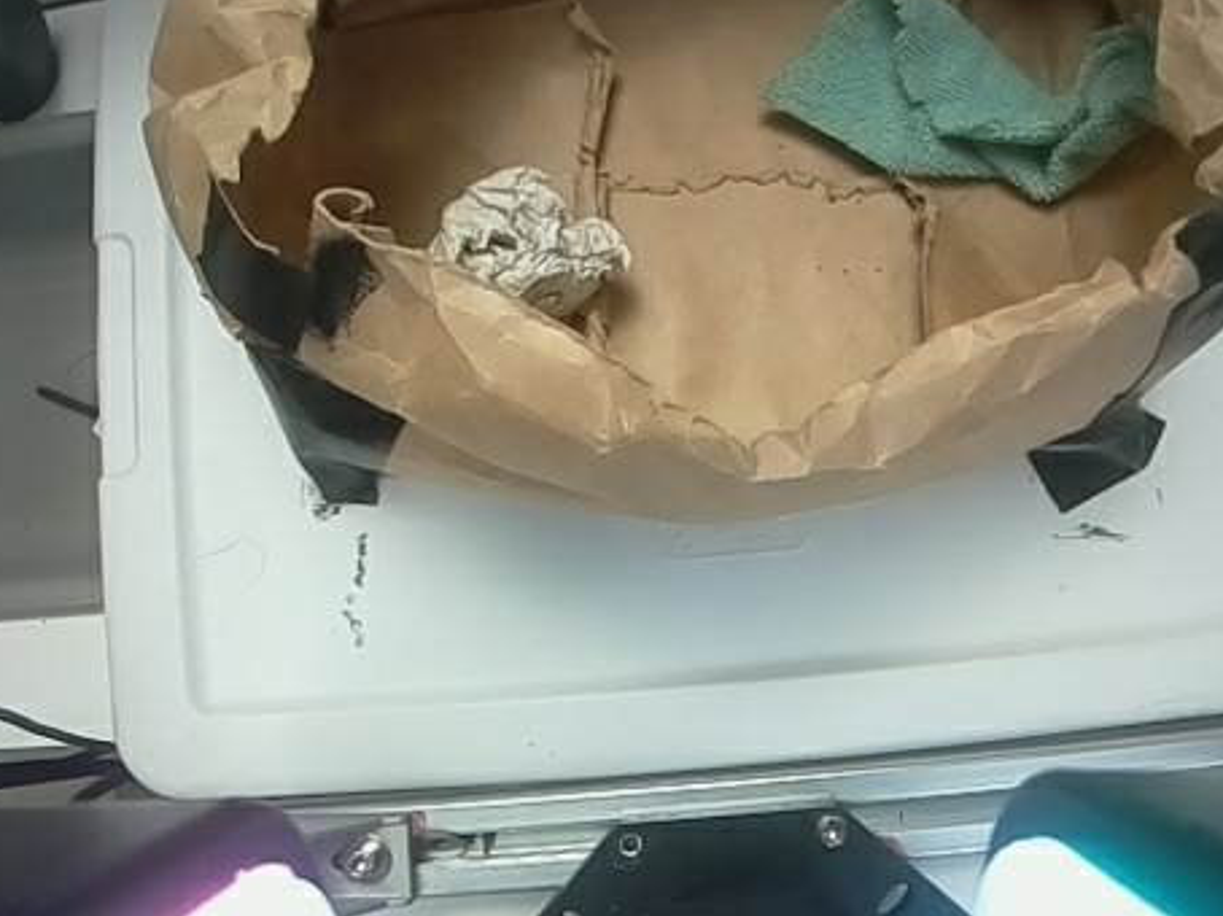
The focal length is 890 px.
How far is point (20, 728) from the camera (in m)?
0.301
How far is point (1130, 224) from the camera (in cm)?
26.6
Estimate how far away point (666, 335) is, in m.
0.286
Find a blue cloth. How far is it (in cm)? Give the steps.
Location: (954, 87)
Endpoints: (809, 49), (1142, 129)
Span in pixels = sqrt((1142 - 809)^2 + (129 - 49)^2) = 342 px
True span: about 10.2 cm
Depth = focal length * true span / span in pixels = 890 * 10.2 / 342 = 26.5 cm
